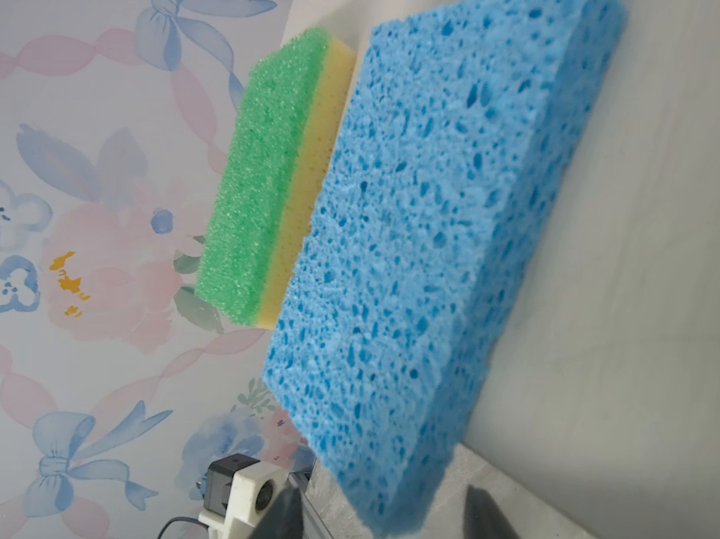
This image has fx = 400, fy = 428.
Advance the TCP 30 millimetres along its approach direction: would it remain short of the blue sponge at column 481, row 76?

Yes

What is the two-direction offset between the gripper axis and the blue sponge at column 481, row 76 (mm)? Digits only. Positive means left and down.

[-25, -86]

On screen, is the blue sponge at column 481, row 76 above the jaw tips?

Yes

